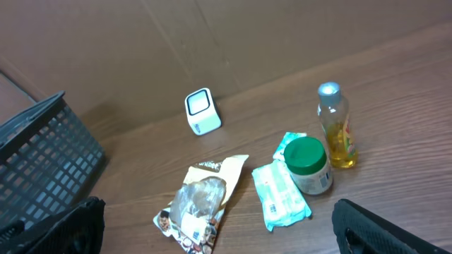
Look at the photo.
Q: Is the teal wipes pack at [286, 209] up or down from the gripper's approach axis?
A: down
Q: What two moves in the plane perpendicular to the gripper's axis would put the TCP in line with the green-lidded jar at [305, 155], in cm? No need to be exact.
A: 13 centimeters to the right, then 13 centimeters down
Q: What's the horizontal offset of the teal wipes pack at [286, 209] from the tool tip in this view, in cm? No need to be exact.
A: 10 centimeters to the right
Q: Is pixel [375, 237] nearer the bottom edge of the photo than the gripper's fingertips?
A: yes
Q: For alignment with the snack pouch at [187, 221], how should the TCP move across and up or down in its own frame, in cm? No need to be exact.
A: 7 centimeters to the left, then 27 centimeters down
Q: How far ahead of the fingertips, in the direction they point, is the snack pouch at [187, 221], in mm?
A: about 240 millimeters
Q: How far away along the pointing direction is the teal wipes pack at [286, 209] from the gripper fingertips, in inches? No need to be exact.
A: about 9 inches
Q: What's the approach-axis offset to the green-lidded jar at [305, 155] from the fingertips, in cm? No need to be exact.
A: about 24 centimeters
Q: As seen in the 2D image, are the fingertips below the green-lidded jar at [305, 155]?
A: yes
